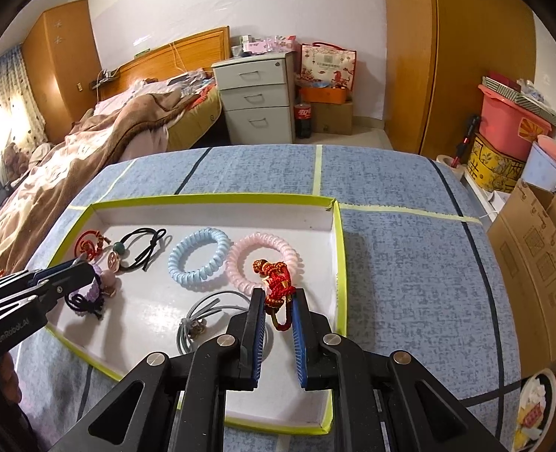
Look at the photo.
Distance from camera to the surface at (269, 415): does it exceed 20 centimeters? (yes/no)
no
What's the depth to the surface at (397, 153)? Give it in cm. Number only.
26.1
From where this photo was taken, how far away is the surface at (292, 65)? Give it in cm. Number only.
110.8
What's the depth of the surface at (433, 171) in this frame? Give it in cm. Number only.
23.0
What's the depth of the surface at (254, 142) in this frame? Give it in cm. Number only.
131.0
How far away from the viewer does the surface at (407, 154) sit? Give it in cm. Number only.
25.8
